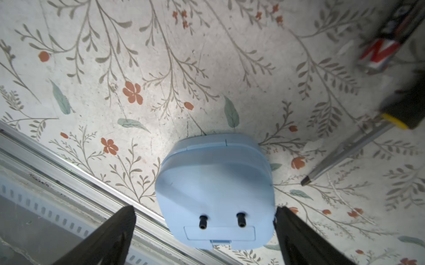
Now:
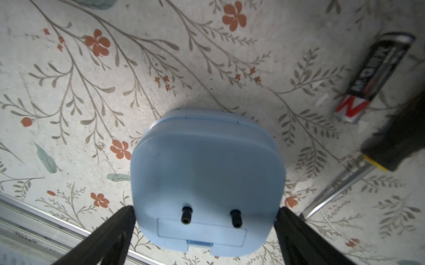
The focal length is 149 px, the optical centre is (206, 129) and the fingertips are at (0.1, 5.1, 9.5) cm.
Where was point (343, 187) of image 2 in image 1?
[353, 149]
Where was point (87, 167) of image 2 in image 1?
[99, 110]
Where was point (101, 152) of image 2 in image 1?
[113, 95]
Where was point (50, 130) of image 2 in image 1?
[66, 67]
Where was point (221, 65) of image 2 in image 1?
[243, 0]
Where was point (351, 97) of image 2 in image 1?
[379, 41]
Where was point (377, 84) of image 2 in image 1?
[412, 23]
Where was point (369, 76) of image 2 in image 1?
[404, 14]
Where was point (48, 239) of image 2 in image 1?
[60, 183]
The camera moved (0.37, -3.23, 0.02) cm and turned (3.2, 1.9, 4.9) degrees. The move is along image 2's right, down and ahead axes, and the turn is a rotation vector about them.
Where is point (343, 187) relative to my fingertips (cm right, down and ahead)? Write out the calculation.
In image 1: (353, 149)
Lens distortion: small
With the camera's turn undone = (353, 149) rotated by (-3.2, -1.9, -4.9) degrees = (346, 145)
Shift in y = 145 - 187 = -42 px
Pixels from centre = 145 - 129 = 16 px
Depth = (focal length × move down - pixels from centre × move ahead) / shift = (149 × (-3.23) - 16 × 0.02) / (-42) = (-481.27 - 0.32) / (-42) = -481.59 / (-42) = 11.5 cm
Right of the camera ≈ 10.6 cm
Down from the camera ≈ 4.2 cm
Offset = (right, down, depth) - fingertips = (10.6, 4.2, 11.5) - (0.1, 5.1, 9.5) = (10.5, -0.9, 2.0) cm
Between the fingers? no
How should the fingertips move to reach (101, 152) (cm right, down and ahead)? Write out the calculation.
In image 1: (113, 95)
Lens distortion: small, but non-square pixels can throw off triangulation
Estimated depth ≈ 12.7 cm
Right of the camera ≈ -8.9 cm
Down from the camera ≈ 1.8 cm
Offset = (right, down, depth) - fingertips = (-8.9, 1.8, 12.7) - (0.1, 5.1, 9.5) = (-9.0, -3.3, 3.2) cm
Between the fingers? no
